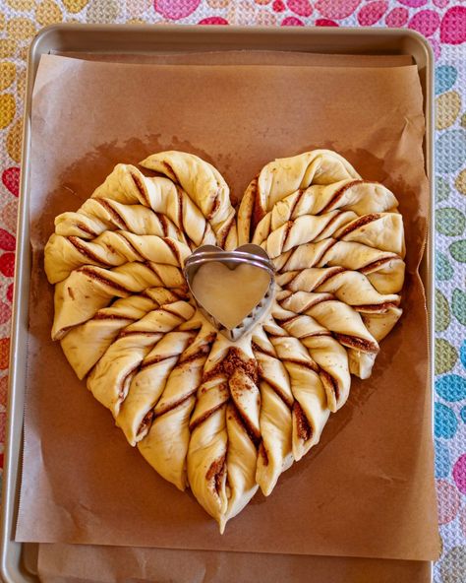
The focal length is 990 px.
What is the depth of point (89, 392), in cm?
79.1
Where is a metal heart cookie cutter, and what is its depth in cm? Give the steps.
Position in the image: (232, 264)
Edge pixels: (214, 245), (252, 327)
Size in the image = √((252 − 214)² + (327 − 245)²) = 90 px
Physical size ≈ 6.6 cm
Depth = focal length × physical size ÷ size in the image = 990 × 6.6 ÷ 90 = 72.6 cm
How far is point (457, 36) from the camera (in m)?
0.848
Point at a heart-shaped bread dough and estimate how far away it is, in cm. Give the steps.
Position in the image: (187, 356)
Edge pixels: (101, 401), (390, 194)
Size in the image = √((390 − 101)² + (401 − 194)²) = 355 px
Physical size ≈ 27.6 cm
Depth = focal length × physical size ÷ size in the image = 990 × 27.6 ÷ 355 = 77.0 cm
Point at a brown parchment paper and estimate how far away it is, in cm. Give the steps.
Position in the image: (237, 139)
Edge pixels: (205, 68), (257, 549)
Size in the image = √((257 − 205)² + (549 − 68)²) = 484 px
Physical size ≈ 38.3 cm
Depth = focal length × physical size ÷ size in the image = 990 × 38.3 ÷ 484 = 78.3 cm
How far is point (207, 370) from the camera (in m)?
0.762
